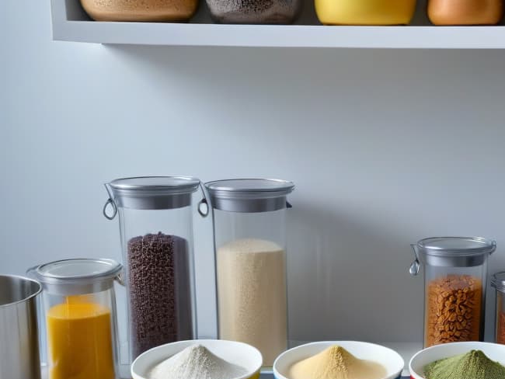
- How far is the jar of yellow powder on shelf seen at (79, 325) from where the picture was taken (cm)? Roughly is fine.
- roughly 167 centimetres
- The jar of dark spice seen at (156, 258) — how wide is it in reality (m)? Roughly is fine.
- roughly 0.09 metres
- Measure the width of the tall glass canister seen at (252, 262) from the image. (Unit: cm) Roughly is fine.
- roughly 10 centimetres
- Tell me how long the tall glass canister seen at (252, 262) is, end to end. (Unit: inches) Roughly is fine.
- roughly 10 inches
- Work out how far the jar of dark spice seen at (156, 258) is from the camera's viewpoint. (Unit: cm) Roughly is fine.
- roughly 172 centimetres
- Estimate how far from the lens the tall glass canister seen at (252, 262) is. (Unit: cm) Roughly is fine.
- roughly 175 centimetres
